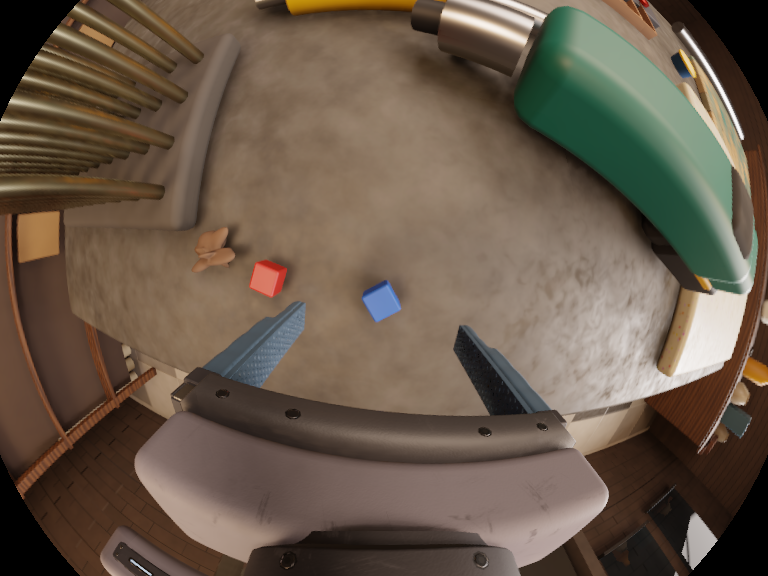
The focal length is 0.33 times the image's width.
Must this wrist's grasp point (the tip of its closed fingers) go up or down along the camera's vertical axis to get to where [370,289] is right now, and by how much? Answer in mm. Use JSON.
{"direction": "up", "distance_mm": 31}

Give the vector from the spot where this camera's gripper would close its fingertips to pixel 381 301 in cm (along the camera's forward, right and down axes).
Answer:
(6.4, -0.1, -1.8)

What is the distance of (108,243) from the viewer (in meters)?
0.27

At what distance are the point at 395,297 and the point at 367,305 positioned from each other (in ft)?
0.10

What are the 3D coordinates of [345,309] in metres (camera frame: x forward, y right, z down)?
(0.302, -0.047, 0.026)

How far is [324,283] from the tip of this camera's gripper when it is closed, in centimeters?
11.9

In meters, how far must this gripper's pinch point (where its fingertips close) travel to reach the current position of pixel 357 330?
0.11

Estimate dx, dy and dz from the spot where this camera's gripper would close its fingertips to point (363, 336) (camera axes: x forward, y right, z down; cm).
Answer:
(10.4, -2.4, 2.8)

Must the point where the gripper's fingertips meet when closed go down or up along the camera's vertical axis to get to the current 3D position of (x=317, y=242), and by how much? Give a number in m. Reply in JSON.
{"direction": "up", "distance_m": 0.086}

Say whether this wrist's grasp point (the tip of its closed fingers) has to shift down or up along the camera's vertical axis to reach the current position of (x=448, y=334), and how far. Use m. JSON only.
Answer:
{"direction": "down", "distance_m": 0.026}

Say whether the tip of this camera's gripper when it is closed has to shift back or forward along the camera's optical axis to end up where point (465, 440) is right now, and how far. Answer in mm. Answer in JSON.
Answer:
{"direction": "back", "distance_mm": 144}

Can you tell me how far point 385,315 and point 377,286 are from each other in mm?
33

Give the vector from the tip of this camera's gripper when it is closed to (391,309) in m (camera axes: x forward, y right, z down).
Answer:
(0.066, 0.010, -0.010)

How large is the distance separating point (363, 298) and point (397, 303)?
0.04 meters

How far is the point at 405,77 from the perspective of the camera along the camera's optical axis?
0.24m

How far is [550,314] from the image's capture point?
30.8cm

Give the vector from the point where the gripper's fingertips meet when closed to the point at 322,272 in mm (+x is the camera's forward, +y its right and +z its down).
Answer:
(86, -71, -51)

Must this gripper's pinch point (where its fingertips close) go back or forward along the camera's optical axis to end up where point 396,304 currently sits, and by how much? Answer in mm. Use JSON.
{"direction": "forward", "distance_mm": 65}

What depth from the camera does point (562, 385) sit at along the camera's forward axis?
1.110ft

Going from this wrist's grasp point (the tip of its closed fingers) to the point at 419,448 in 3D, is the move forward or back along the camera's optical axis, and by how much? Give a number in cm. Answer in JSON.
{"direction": "back", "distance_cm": 14.8}
